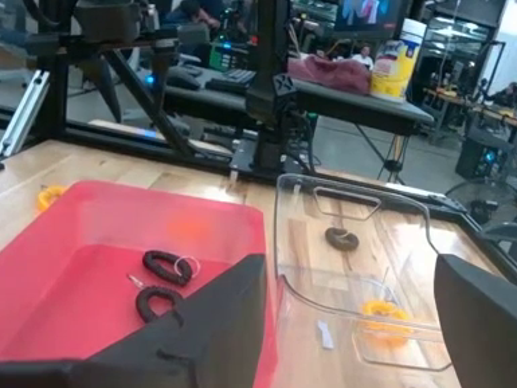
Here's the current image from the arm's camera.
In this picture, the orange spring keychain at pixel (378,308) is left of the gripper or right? Confirmed: right.
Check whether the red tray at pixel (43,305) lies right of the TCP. no
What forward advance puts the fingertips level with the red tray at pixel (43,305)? Something like 20.1 centimetres.
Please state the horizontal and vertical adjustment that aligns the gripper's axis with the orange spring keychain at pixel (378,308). It's 5.3 centimetres right and 21.3 centimetres down.
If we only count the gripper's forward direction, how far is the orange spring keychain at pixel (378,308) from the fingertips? The orange spring keychain at pixel (378,308): 29.1 centimetres.
